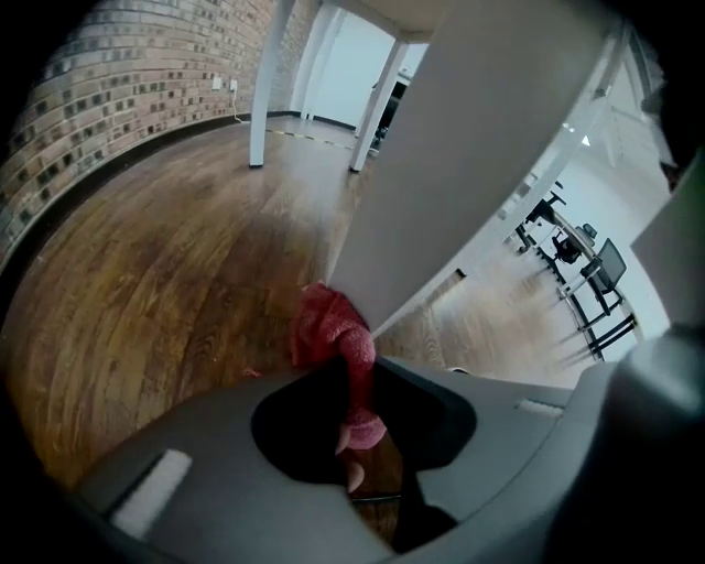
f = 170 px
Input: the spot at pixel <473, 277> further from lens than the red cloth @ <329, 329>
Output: Yep
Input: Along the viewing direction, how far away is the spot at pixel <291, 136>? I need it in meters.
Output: 1.040
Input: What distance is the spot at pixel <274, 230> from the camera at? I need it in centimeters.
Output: 34.7
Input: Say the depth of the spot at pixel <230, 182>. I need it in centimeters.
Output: 41.4
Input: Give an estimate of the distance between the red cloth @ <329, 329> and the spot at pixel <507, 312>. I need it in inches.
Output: 27.8
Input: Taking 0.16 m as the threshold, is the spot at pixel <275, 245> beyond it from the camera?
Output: Yep
